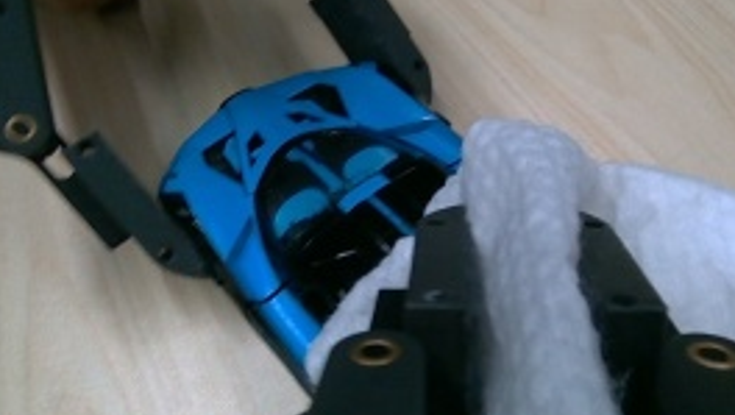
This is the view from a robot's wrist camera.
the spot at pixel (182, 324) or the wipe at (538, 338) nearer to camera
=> the wipe at (538, 338)
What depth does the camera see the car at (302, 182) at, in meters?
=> 0.146 m
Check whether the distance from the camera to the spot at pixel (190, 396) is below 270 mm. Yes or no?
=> yes
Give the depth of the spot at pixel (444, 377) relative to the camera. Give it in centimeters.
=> 7.2 cm
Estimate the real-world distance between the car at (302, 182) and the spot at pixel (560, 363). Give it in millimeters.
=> 87 mm
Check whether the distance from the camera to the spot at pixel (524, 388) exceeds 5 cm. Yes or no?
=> yes
